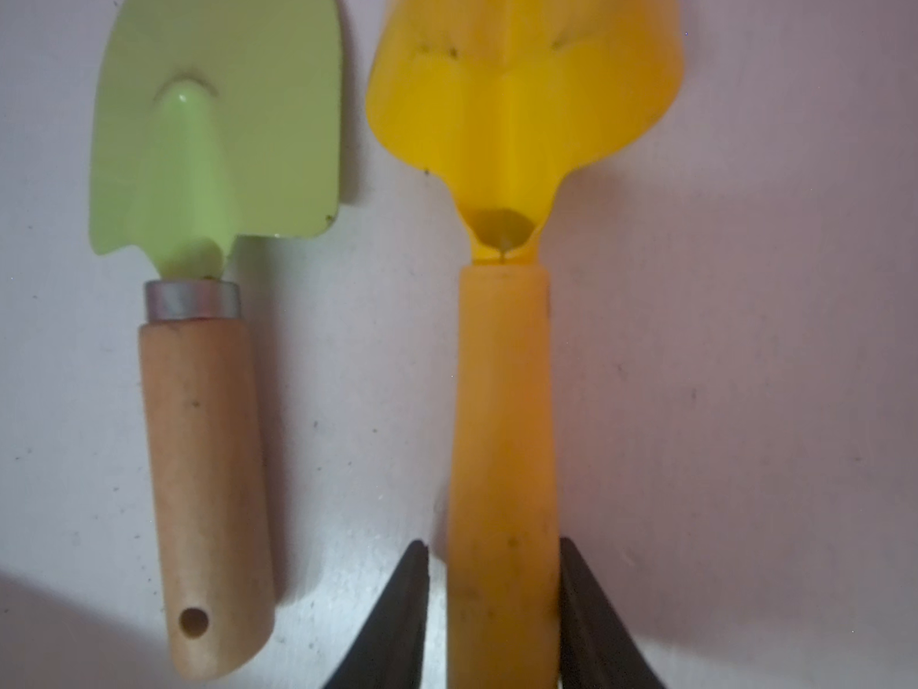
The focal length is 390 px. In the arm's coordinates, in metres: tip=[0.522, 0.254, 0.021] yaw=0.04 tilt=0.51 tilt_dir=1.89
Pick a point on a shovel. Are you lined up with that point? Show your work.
Shovel: pixel (214, 154)
Going straight down, the gripper lands at: (489, 563)
Gap right in the picture ≈ -0.064 m
Gap up in the picture ≈ 0.092 m
Picture right, in the arm's axes = (cos(yaw), sin(yaw)) = (cos(0.04), sin(0.04)) = (0.999, 0.040)
Picture up, in the arm's axes = (-sin(yaw), cos(yaw)) = (-0.040, 0.999)
Move = gap right · picture right + gap up · picture up = -0.064 · (0.999, 0.040) + 0.092 · (-0.040, 0.999) = (-0.068, 0.089) m
Goal = tip + move = (0.522, 0.254) + (-0.068, 0.089) = (0.454, 0.343) m
Length of the move = √((-0.068)² + 0.089²) = 0.112 m
Lined up (within 0.02 m)? 0.112 ≥ 0.02, so no
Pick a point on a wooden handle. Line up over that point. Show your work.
Wooden handle: pixel (195, 354)
Going straight down, the gripper lands at: (489, 563)
Gap right in the picture ≈ -0.065 m
Gap up in the picture ≈ 0.048 m
Picture right, in the arm's axes = (cos(yaw), sin(yaw)) = (cos(0.04), sin(0.04)) = (0.999, 0.040)
Picture up, in the arm's axes = (-sin(yaw), cos(yaw)) = (-0.040, 0.999)
Move = gap right · picture right + gap up · picture up = -0.065 · (0.999, 0.040) + 0.048 · (-0.040, 0.999) = (-0.067, 0.045) m
Goal = tip + move = (0.522, 0.254) + (-0.067, 0.045) = (0.455, 0.299) m
Length of the move = √((-0.067)² + 0.045²) = 0.081 m
Already lined up (within 0.02 m)? 0.081 ≥ 0.02, so no
